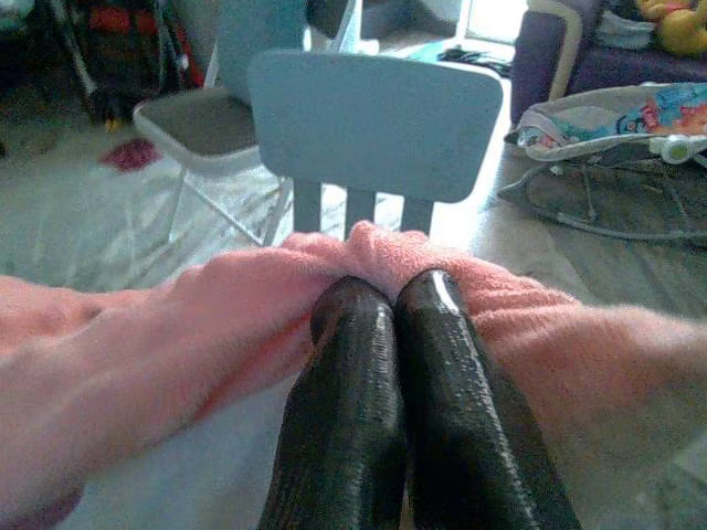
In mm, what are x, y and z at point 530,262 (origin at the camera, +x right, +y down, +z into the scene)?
(456, 0, 1137)

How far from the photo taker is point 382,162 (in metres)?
0.600

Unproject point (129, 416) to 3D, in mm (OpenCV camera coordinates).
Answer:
(-47, 33, 94)

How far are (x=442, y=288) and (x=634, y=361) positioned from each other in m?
0.035

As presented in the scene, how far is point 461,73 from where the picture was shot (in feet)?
1.694

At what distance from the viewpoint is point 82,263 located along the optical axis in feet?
3.909

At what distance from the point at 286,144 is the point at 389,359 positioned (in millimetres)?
601

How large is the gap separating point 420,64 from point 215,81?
2.377 ft

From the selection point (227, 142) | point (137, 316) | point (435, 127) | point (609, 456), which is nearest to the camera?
point (609, 456)

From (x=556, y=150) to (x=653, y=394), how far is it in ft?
3.987

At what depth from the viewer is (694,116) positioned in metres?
1.191

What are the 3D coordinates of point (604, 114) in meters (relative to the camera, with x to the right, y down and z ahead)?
(0.746, -0.438, 1.307)

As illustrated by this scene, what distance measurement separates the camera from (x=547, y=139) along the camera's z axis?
4.070 feet

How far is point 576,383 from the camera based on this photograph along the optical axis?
76mm

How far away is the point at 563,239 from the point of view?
3.930ft

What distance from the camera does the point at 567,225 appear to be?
124.0cm

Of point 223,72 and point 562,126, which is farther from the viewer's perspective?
point 562,126

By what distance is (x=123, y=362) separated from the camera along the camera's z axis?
0.105 meters

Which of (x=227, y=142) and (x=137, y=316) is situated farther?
(x=227, y=142)

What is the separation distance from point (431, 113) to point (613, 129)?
40.03 inches

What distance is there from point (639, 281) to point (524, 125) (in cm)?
53.7

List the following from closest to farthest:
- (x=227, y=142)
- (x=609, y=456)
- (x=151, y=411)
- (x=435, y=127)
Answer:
(x=609, y=456) < (x=151, y=411) < (x=435, y=127) < (x=227, y=142)

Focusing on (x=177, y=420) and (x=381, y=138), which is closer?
(x=177, y=420)
